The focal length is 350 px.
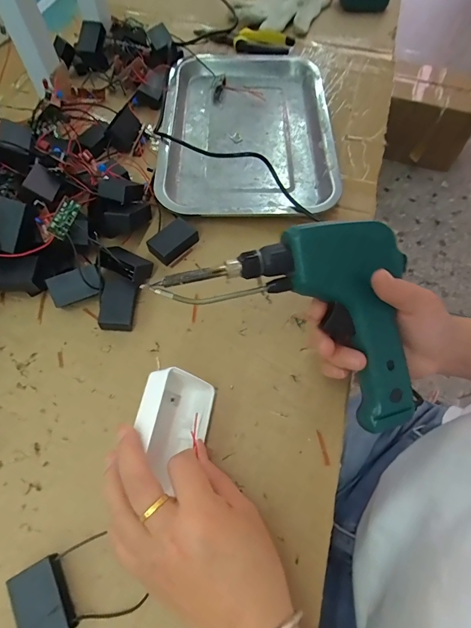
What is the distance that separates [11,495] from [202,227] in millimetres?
297

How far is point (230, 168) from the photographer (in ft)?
1.428

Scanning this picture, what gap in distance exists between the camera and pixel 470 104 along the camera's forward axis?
143.7 centimetres

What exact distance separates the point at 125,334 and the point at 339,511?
28.2 centimetres

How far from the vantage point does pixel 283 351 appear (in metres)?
0.328

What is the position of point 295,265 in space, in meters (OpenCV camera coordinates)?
(0.042, -0.034, 0.248)

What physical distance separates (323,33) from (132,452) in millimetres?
740

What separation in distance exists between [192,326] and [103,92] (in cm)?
38.4

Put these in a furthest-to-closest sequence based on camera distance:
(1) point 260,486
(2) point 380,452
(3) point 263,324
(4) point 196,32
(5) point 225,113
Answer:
(4) point 196,32 > (5) point 225,113 > (2) point 380,452 > (3) point 263,324 > (1) point 260,486

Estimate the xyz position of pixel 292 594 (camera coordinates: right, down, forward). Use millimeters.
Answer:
(40, 195, 244)

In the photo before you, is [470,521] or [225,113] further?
[225,113]

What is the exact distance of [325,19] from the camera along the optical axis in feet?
2.087

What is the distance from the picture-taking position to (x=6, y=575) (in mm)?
251

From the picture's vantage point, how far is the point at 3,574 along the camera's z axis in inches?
9.92

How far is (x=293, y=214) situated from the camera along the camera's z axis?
376 mm

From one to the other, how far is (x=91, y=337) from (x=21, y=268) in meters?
0.091

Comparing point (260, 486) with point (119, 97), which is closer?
point (260, 486)

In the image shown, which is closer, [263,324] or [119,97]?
[263,324]

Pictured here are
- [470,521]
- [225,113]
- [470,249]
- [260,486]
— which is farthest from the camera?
[470,249]

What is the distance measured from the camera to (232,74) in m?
0.530

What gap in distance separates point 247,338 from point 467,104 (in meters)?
1.704

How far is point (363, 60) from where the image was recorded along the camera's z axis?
1.874 ft

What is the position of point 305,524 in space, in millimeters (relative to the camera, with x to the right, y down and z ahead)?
(54, 160, 267)
